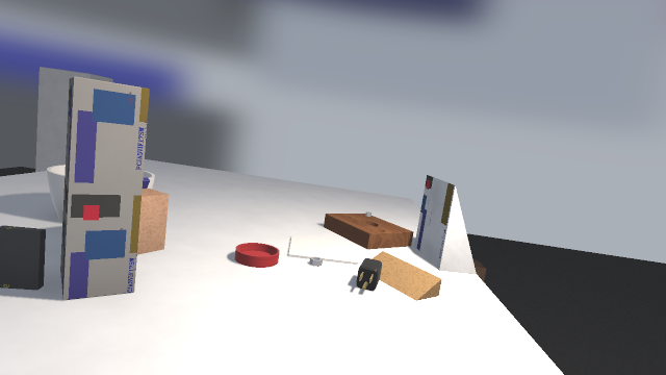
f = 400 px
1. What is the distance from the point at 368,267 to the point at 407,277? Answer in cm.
Roughly 6.8 cm.
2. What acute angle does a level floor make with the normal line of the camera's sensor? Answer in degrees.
Roughly 8°.
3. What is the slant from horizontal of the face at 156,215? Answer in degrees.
Roughly 90°.
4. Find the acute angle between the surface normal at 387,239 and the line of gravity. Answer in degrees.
Roughly 89°.
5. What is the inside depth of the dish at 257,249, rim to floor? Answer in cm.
Roughly 1.1 cm.
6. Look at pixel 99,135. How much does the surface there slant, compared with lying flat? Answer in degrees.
Roughly 90°.
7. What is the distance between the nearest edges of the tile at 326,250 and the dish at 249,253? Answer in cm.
Roughly 2.2 cm.
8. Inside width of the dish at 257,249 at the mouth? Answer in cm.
Roughly 5.6 cm.
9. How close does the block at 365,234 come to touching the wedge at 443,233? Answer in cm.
Roughly 0.8 cm.
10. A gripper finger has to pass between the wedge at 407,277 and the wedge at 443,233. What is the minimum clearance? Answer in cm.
Roughly 8.8 cm.
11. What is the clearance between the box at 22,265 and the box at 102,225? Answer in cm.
Roughly 1.5 cm.
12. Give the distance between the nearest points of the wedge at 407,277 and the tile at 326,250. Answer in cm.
Roughly 1.3 cm.
